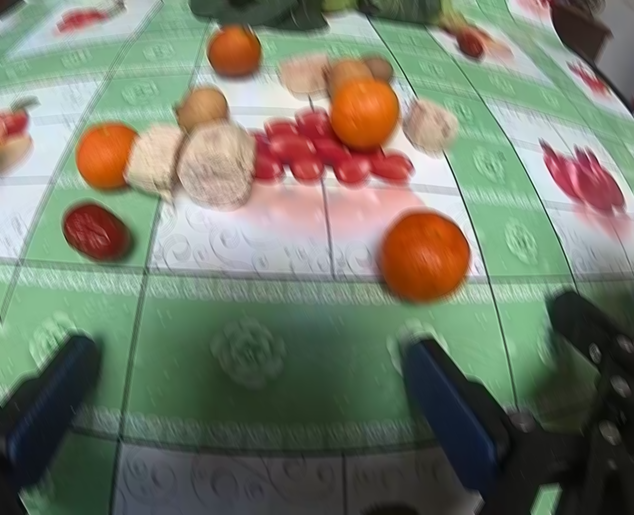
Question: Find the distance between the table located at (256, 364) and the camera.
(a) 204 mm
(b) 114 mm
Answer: (b) 114 mm

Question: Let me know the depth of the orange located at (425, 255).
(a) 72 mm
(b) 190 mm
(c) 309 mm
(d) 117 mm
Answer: (d) 117 mm

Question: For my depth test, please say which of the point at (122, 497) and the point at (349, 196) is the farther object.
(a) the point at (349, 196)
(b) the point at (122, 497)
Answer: (a) the point at (349, 196)

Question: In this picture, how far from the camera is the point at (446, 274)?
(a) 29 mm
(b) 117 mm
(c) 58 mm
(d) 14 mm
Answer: (b) 117 mm

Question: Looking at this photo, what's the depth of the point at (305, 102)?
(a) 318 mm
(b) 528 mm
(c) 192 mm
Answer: (c) 192 mm

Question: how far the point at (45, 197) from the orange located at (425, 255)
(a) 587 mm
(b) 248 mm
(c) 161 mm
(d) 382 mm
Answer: (c) 161 mm

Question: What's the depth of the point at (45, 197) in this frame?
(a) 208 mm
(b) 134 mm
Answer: (b) 134 mm

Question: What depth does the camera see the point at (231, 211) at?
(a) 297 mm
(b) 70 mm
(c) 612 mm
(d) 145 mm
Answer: (d) 145 mm

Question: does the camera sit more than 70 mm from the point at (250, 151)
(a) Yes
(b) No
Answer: (a) Yes

